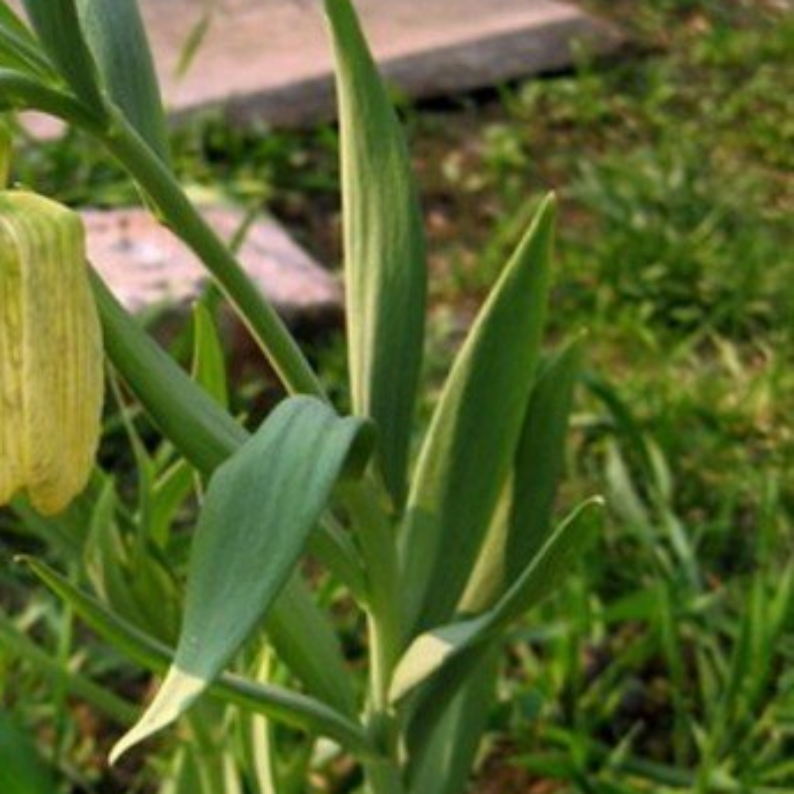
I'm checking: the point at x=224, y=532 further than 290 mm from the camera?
yes
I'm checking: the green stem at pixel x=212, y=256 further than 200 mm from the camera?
yes
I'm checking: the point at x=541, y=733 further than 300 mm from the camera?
yes
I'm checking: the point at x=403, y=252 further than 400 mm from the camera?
yes
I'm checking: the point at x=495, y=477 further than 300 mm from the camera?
yes
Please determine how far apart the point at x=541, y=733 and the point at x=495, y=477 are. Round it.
7 in
